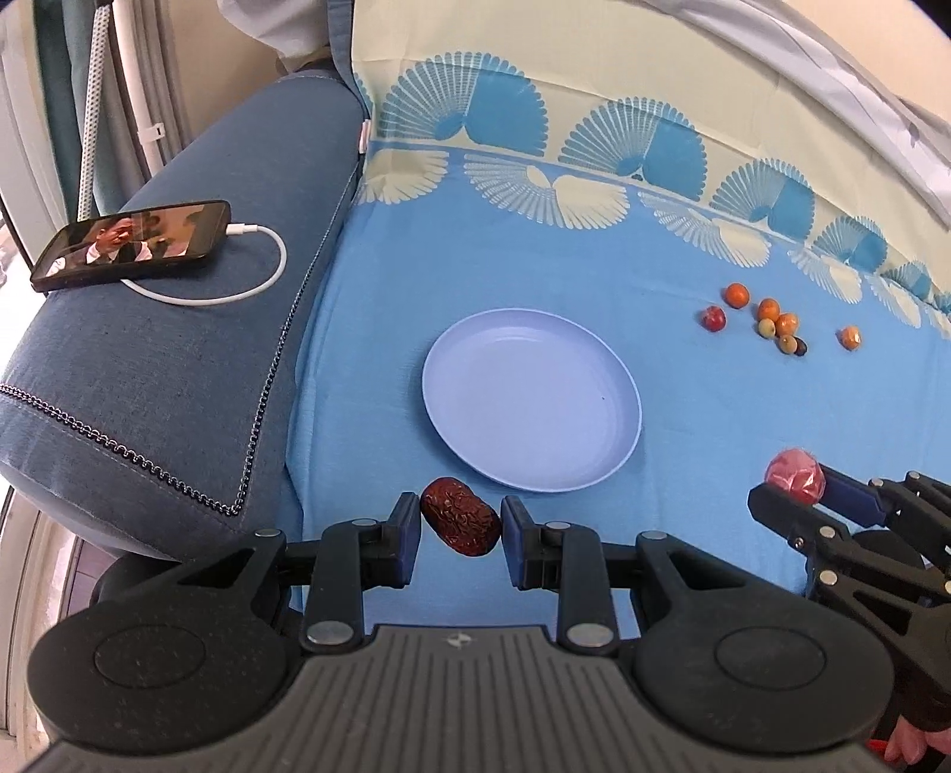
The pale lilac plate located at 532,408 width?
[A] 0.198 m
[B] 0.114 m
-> A
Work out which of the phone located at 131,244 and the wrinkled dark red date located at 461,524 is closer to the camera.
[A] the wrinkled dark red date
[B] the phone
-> A
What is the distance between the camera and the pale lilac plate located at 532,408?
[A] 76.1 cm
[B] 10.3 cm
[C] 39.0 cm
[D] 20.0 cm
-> C
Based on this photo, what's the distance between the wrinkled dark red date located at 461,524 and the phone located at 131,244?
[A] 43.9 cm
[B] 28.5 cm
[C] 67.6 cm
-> B
